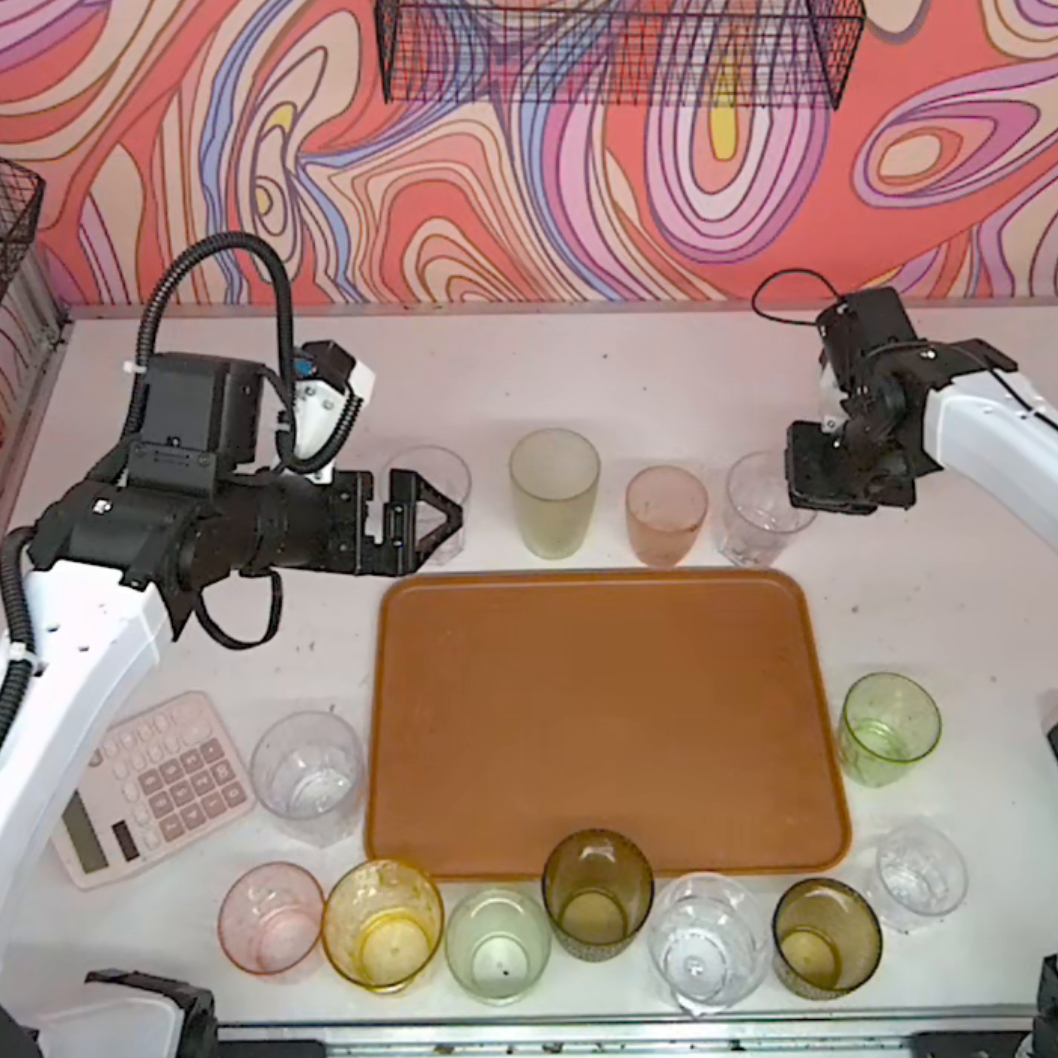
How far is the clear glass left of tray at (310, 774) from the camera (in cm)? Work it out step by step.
Physical size ≈ 9.7 cm
Endpoints: (267, 817), (353, 732)
Size in pixels = √((353 - 267)² + (817 - 732)²) = 121 px
Focal length ≈ 1100 px
Distance = focal length · physical size / size in pixels = 1100 · 9.7 / 121 = 88.2 cm
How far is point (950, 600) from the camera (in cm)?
100.0
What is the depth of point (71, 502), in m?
0.556
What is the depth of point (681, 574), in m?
1.004
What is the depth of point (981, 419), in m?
0.664
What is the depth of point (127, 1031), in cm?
59.9
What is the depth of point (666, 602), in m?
0.994
